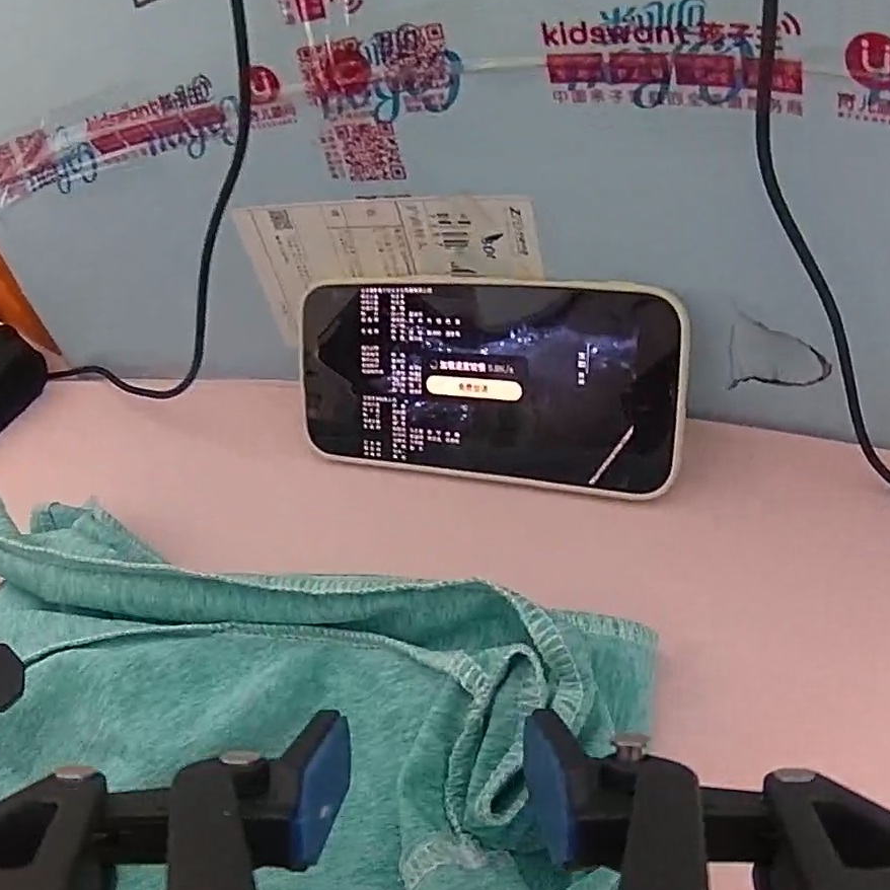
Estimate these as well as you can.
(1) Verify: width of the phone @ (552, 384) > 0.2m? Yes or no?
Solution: no
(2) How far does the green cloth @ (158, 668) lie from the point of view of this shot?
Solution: about 0.230m
